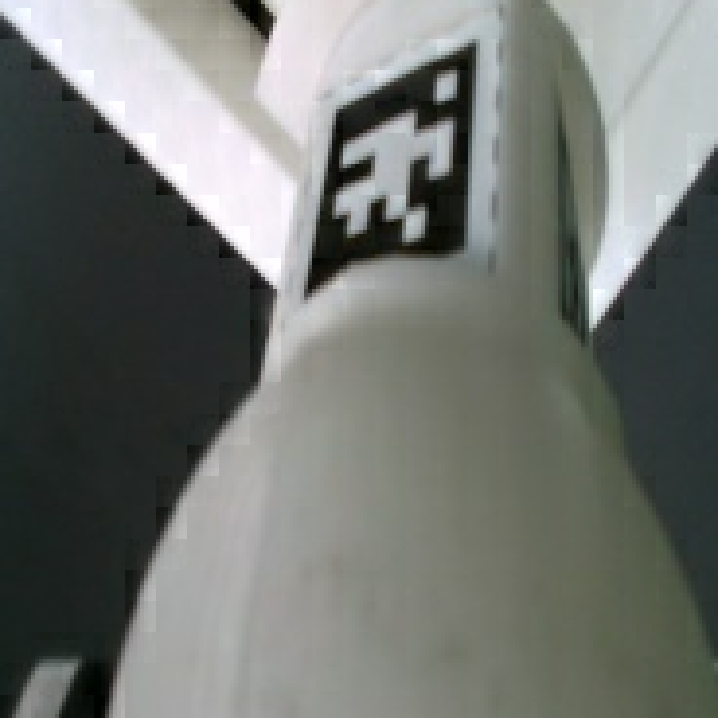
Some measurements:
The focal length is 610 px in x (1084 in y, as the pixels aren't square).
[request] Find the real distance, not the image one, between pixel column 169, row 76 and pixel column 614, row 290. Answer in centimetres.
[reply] about 11.7 cm
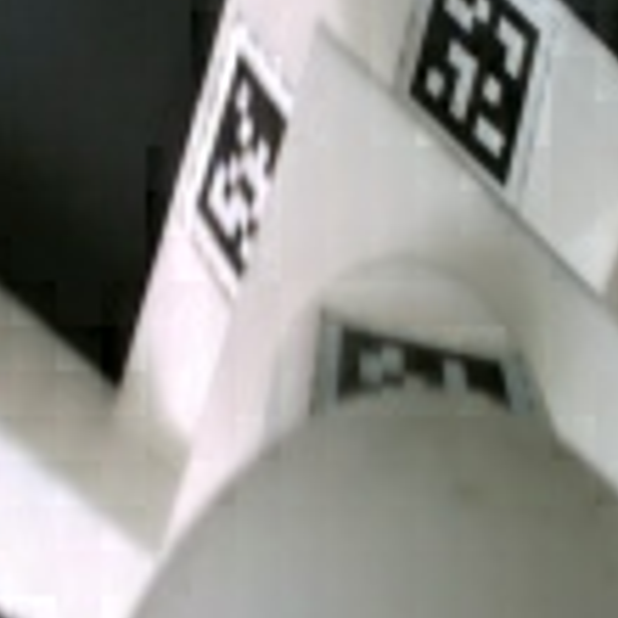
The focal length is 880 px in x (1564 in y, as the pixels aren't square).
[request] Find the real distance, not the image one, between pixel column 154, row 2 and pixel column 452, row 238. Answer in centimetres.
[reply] about 8.3 cm
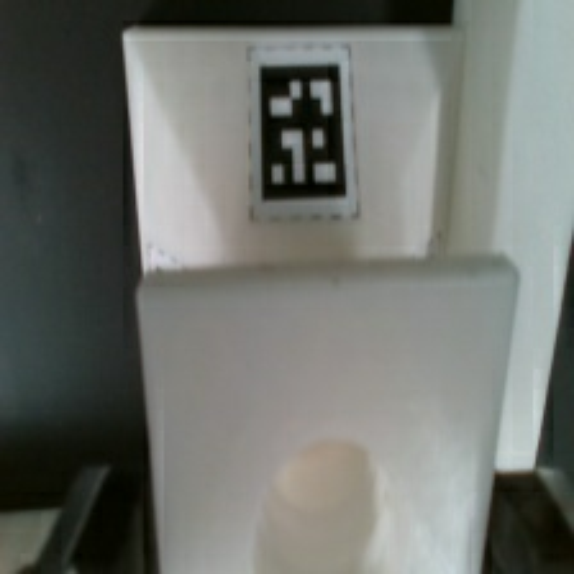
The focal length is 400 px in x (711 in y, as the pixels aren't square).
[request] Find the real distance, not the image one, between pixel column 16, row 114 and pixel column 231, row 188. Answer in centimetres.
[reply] about 6.7 cm
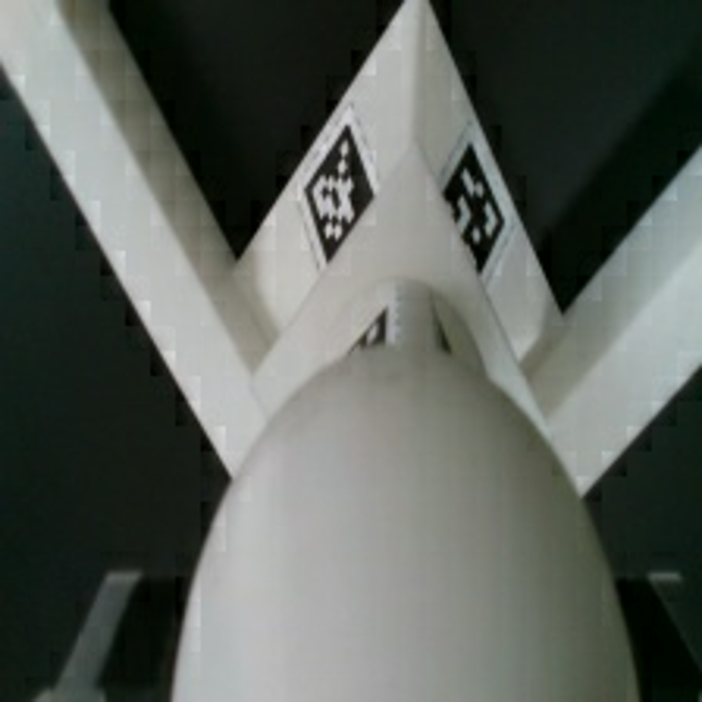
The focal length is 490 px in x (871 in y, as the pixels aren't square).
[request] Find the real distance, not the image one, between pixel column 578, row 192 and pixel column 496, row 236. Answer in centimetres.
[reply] about 3.5 cm
